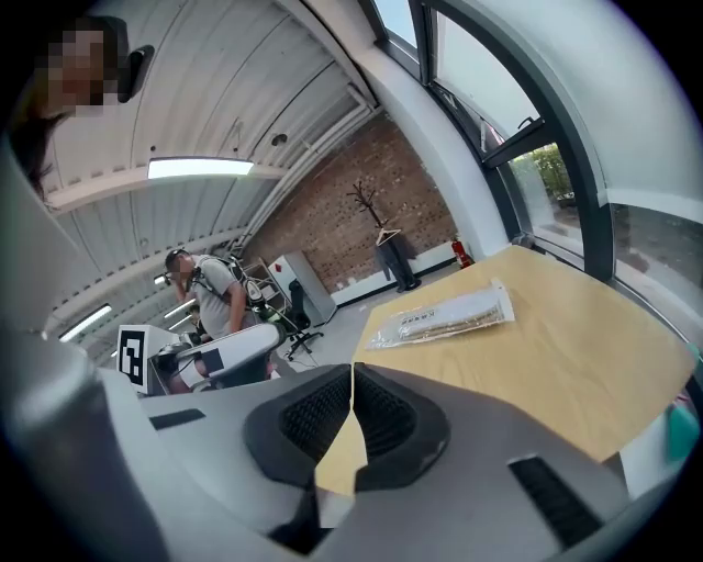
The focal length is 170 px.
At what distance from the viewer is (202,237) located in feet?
9.022

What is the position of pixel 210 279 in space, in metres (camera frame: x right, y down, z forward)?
(-0.859, -0.024, 0.814)

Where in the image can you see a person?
(209,291)

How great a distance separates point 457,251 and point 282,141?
249.6 centimetres

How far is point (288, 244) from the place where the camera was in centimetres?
344.6

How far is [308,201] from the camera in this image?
2873 millimetres

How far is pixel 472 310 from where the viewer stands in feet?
0.999

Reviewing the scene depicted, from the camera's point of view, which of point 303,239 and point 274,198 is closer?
point 274,198

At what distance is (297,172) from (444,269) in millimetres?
2874

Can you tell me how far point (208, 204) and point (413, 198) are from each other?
3348 mm

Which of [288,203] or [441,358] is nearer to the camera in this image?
[441,358]

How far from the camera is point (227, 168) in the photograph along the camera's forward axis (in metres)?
1.411

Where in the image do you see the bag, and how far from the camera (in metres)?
(446, 314), 0.337 metres

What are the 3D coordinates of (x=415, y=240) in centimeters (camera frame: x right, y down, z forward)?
(99.5, -67.8, 250.4)

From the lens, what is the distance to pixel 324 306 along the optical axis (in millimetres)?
3284

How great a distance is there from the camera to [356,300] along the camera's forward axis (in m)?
3.400

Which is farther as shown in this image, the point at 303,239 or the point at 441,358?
the point at 303,239

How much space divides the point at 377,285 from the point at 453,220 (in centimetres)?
171.1

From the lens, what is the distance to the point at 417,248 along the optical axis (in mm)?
2542
